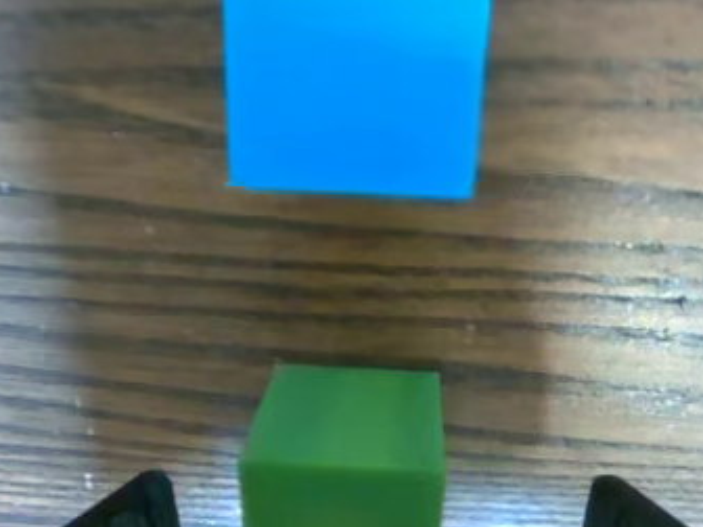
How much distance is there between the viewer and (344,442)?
88mm

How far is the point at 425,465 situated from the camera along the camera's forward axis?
8.3 centimetres

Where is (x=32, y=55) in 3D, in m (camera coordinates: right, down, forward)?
(-0.044, -0.028, 0.097)

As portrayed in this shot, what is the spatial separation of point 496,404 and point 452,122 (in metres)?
0.06

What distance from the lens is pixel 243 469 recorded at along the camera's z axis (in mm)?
84

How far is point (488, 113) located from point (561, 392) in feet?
0.15

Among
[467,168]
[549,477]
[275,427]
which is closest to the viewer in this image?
[467,168]

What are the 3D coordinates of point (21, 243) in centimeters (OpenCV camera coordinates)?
(-5.0, -0.3, 10.5)

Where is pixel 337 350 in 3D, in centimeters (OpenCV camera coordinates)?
(-0.2, 1.4, 10.7)

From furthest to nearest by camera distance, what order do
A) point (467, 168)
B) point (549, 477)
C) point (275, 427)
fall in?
point (549, 477)
point (275, 427)
point (467, 168)

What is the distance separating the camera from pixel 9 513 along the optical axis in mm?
121

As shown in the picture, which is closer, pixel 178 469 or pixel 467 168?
pixel 467 168

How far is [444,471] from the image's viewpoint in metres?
0.08

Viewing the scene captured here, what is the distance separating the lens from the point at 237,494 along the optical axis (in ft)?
0.38

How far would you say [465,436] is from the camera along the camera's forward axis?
4.31 inches

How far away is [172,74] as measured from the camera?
9.6cm

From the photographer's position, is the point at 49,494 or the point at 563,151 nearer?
the point at 563,151

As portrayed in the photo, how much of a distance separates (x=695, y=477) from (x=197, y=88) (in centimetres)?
9.9

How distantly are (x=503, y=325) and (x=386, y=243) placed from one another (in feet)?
0.07

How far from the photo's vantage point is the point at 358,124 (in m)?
0.07

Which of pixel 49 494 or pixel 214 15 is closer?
pixel 214 15

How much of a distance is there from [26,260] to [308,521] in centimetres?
5.9
